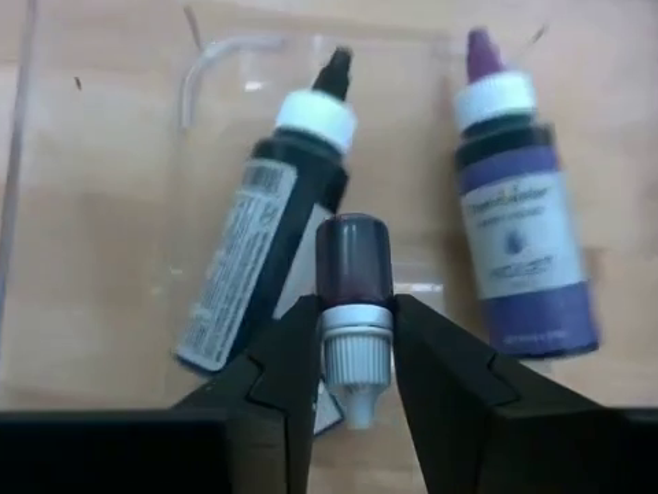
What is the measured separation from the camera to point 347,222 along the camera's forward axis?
10.9 cm

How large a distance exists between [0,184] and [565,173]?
22.6 cm

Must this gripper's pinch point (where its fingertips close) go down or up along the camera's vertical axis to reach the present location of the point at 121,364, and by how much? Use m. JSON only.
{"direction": "down", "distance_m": 0.025}

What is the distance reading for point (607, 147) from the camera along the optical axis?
193mm

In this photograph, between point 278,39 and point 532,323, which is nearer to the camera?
point 532,323

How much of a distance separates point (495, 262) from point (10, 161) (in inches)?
7.20

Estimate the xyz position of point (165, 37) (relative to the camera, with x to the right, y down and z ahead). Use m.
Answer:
(-0.067, -0.086, 0.181)

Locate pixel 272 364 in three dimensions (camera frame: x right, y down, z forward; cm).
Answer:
(-0.9, 1.8, 7.0)

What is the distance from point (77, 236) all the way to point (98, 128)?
0.142ft

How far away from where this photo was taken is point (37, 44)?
0.175 m

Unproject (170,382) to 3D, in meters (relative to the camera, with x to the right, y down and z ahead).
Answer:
(-0.058, 0.049, 0.161)

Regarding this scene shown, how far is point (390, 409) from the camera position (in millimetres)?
170

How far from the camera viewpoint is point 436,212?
18.1 cm

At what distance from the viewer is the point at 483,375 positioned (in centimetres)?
6.7

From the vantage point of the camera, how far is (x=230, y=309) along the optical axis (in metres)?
0.129

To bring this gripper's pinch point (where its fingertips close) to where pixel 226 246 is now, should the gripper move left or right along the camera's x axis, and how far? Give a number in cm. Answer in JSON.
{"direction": "left", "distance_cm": 4.0}

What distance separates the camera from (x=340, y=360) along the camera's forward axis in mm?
95

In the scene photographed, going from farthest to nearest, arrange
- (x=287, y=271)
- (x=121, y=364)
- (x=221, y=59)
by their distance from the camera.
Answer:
1. (x=221, y=59)
2. (x=121, y=364)
3. (x=287, y=271)

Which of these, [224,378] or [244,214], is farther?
[244,214]

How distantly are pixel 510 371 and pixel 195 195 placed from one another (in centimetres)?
13.7

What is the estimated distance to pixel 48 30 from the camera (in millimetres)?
177

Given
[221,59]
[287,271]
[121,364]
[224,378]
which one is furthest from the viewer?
[221,59]

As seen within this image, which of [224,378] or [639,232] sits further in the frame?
[639,232]

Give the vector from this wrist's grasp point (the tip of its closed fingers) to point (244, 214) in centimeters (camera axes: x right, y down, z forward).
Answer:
(-3.4, -2.8, 2.7)

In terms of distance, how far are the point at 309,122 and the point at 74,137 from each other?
0.097 m

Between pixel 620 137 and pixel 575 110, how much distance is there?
0.075 ft

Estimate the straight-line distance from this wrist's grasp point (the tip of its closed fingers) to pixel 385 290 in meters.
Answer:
0.011
